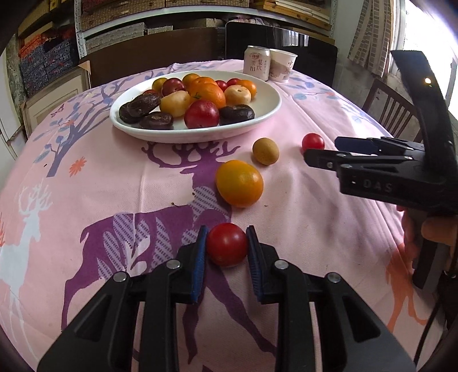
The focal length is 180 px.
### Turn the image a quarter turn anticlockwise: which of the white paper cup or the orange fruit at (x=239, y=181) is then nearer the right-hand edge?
The orange fruit

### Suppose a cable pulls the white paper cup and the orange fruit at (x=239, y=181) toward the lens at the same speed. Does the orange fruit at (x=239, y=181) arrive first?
Yes

